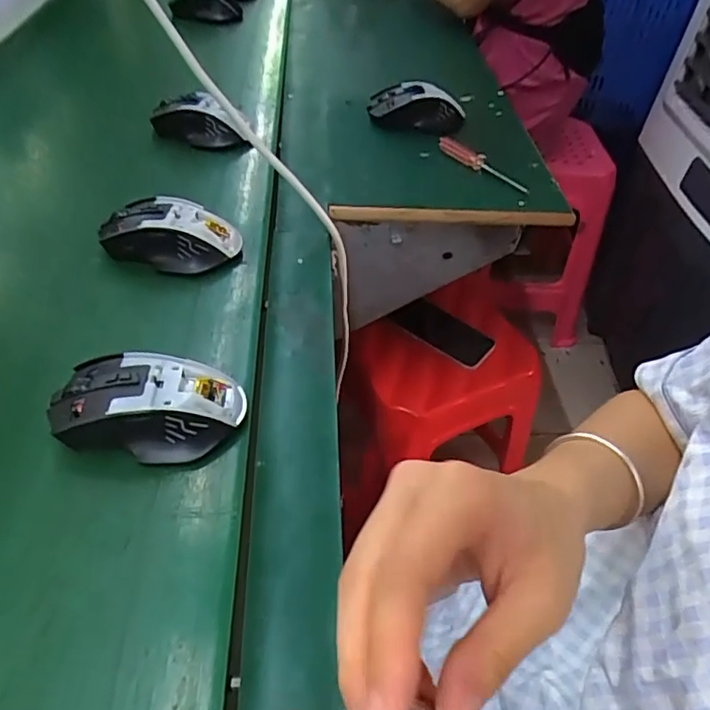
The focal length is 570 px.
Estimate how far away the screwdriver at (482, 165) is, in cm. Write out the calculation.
Edge pixels: (439, 141), (528, 190)
Physical size across the view ≈ 10.9 cm
Size in the image = √((528 - 439)² + (190 - 141)²) = 102 px
Depth = focal length × physical size / size in the image = 570 × 10.9 / 102 = 60.9 cm
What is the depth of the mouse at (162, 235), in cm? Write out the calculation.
Edge pixels: (109, 217), (240, 254)
Physical size across the view ≈ 11.5 cm
Size in the image = √((240 - 109)² + (254 - 217)²) = 136 px
Depth = focal length × physical size / size in the image = 570 × 11.5 / 136 = 48.2 cm
